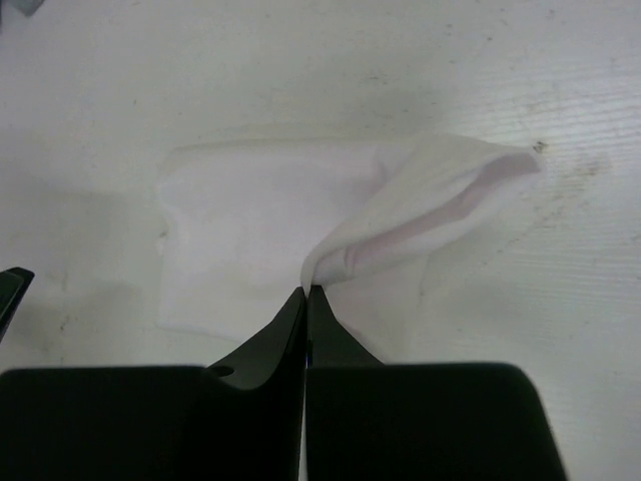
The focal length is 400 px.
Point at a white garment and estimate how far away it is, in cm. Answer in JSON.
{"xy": [344, 209], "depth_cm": 28.7}
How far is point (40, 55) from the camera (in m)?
0.400
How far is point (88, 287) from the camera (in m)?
0.395
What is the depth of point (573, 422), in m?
0.242
